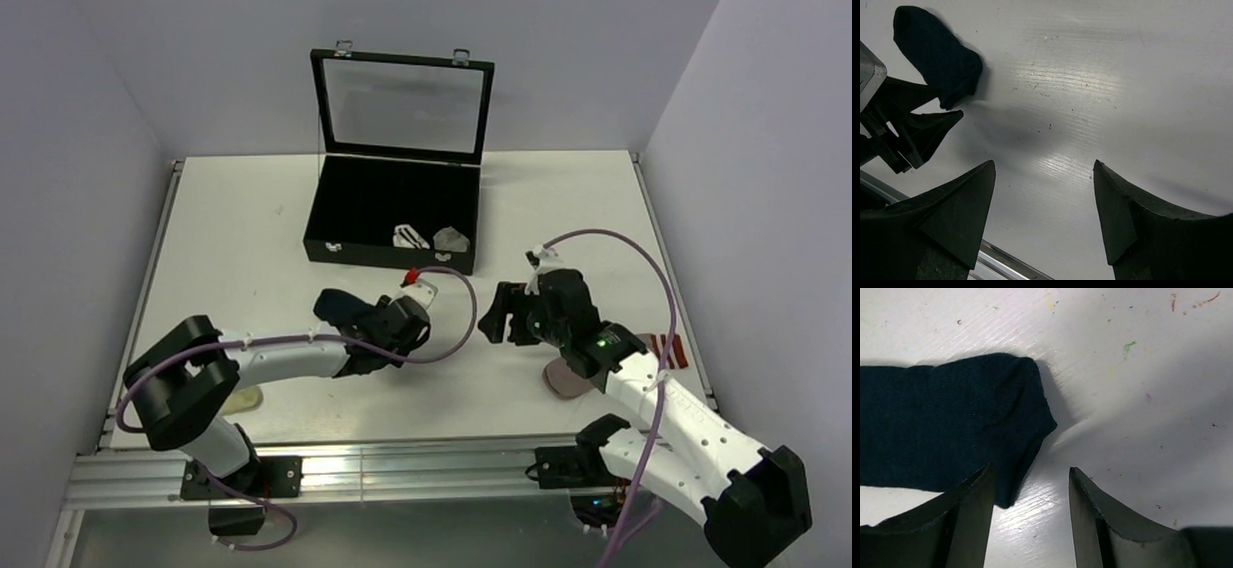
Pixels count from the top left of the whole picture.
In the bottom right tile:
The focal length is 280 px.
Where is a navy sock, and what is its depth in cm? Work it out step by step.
Pixel: (923, 419)
Opposite edges: (936, 367), (936, 491)
Size in pixels = 491 - 367 = 124 px
Physical size: about 8.0 cm
Depth = focal length * physical size / size in pixels = 280 * 8.0 / 124 = 18.1 cm
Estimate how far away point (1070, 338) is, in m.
0.160
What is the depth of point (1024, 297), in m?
0.162
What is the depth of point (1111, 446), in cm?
16.6
